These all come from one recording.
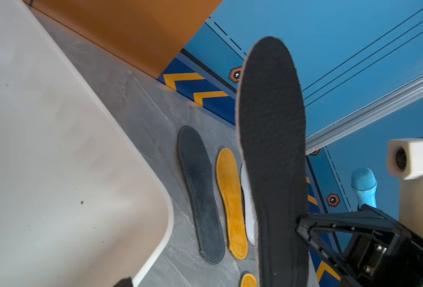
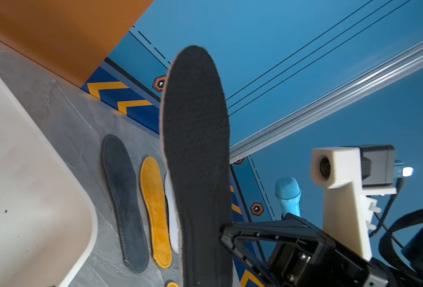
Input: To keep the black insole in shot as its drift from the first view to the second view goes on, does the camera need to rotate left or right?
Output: left
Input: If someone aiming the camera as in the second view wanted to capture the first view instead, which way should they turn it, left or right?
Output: left
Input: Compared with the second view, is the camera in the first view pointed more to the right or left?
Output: left
